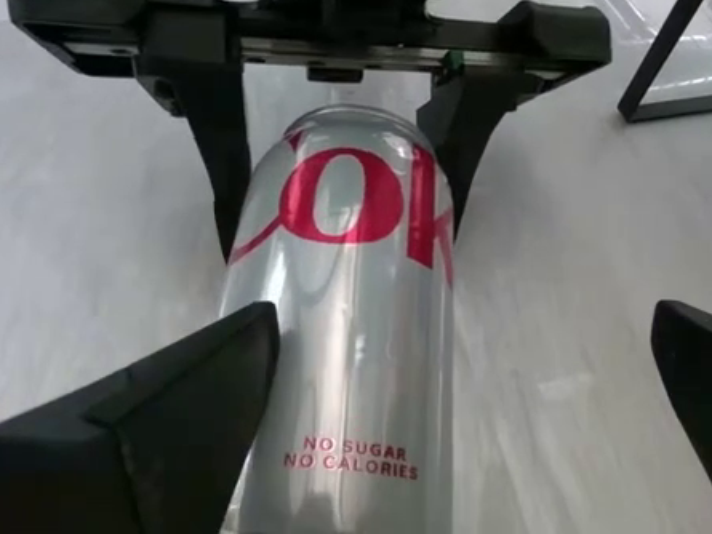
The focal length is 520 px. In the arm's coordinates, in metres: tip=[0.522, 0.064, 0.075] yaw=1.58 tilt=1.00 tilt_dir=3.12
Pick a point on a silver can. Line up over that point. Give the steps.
Silver can: at (335, 310)
Spot straight below the gripper: (438, 435)
Offset right in the picture ~ -0.028 m
Offset up in the picture ~ 0.005 m
Picture right, in the arm's axes = (cos(yaw), sin(yaw)) = (cos(1.58), sin(1.58)) = (-0.009, 1.000)
Picture up, in the arm's axes = (-sin(yaw), cos(yaw)) = (-1.000, -0.009)
Move = offset right * picture right + offset up * picture up = -0.028 * (-0.009, 1.000) + 0.005 * (-1.000, -0.009) = (-0.005, -0.028) m
Goal = tip + move = (0.522, 0.064) + (-0.005, -0.028) = (0.517, 0.036) m
Distance to move = sqrt((-0.005)**2 + (-0.028)**2) = 0.028 m
Lined up before moving (within 0.02 m)? 0.028 >= 0.02, so no
